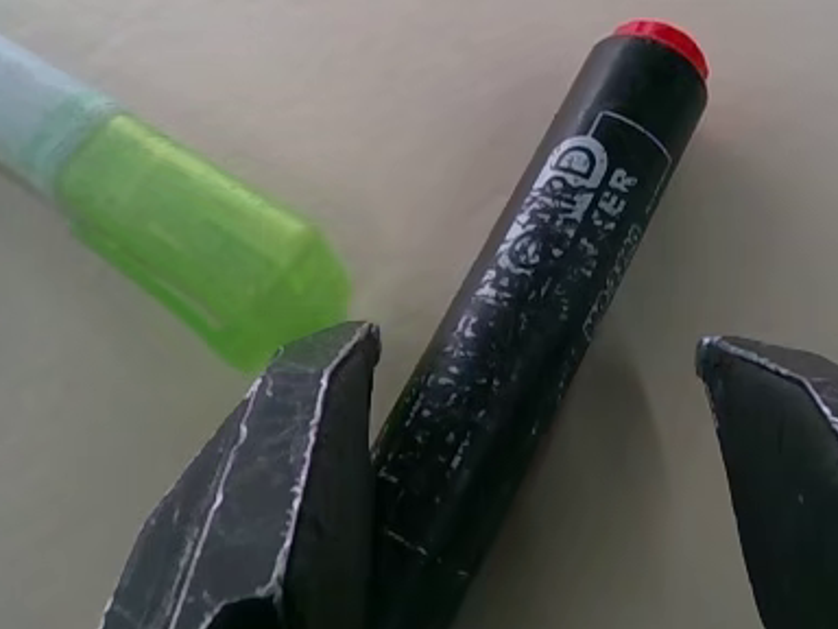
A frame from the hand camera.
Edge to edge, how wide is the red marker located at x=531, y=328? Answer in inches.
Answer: 0.7
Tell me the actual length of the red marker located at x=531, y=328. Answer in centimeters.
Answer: 8.3
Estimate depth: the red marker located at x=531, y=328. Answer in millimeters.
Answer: 101
